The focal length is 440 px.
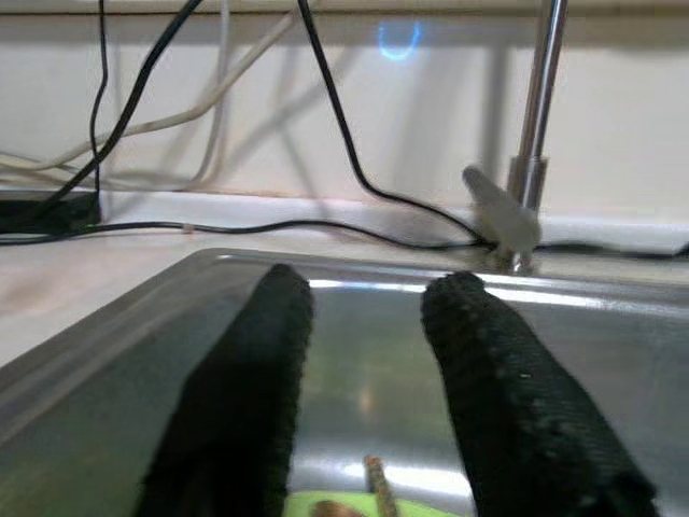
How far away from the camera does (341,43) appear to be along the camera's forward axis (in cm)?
37.1

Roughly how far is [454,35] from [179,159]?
0.933 ft

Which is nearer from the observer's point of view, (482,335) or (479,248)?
(482,335)

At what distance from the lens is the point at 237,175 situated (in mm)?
426

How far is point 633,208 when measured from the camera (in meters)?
0.37

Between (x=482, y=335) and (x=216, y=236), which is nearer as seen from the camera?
(x=482, y=335)

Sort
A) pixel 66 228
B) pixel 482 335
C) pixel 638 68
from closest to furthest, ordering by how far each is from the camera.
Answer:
pixel 482 335, pixel 638 68, pixel 66 228

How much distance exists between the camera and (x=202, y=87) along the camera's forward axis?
40.5 cm

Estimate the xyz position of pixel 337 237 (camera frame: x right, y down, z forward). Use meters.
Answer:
(-0.005, -0.017, 0.411)

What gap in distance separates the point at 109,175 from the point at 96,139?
0.05 m

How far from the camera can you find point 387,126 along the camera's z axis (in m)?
0.39

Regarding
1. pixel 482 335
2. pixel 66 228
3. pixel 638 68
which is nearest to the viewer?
pixel 482 335

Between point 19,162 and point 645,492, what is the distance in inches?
21.58

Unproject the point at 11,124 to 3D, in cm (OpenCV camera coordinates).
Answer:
(-35.2, -13.9, 45.2)

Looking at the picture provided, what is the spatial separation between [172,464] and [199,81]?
406 millimetres

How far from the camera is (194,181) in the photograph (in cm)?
43.3

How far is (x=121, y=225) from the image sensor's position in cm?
41.0

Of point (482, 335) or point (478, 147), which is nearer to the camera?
point (482, 335)

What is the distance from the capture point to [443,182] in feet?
1.29

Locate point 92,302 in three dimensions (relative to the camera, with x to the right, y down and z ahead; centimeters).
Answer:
(-16.1, 3.0, 27.3)

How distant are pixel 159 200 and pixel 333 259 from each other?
0.662ft

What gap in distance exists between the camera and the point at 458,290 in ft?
0.30

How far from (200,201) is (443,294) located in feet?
1.23
